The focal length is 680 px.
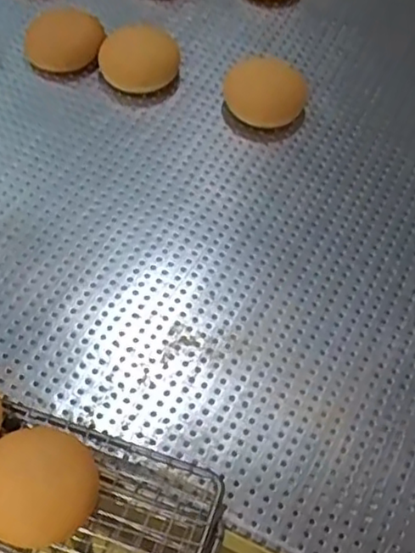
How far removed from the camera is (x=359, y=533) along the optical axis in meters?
0.555

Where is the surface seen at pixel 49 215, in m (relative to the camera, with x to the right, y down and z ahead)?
(-0.179, -0.066, 0.787)

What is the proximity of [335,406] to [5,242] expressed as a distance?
15.51 inches

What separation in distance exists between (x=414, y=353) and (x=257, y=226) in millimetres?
230

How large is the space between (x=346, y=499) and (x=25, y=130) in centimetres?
59.3

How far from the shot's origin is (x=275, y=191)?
2.762 feet

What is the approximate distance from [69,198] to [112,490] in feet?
1.243

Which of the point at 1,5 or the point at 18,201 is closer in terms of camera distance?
the point at 18,201

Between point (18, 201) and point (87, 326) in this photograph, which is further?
point (18, 201)

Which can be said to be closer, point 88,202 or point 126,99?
point 88,202

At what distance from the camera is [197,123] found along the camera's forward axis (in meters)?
0.904

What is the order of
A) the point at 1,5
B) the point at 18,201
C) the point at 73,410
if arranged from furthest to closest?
1. the point at 1,5
2. the point at 18,201
3. the point at 73,410

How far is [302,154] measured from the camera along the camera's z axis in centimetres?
88.0

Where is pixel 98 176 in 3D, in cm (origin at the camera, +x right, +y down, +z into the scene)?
(-12.9, -11.4, 83.5)

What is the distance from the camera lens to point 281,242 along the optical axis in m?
0.786

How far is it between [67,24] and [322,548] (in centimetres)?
74.2

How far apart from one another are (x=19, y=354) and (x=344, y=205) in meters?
0.419

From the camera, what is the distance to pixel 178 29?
1.010m

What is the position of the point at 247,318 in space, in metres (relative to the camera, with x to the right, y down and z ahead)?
(0.041, 0.045, 0.709)

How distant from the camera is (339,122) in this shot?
0.934 m

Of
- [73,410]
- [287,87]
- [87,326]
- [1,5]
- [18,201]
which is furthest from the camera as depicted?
[1,5]

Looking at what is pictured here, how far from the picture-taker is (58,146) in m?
0.864

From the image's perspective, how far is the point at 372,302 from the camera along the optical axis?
72.6cm
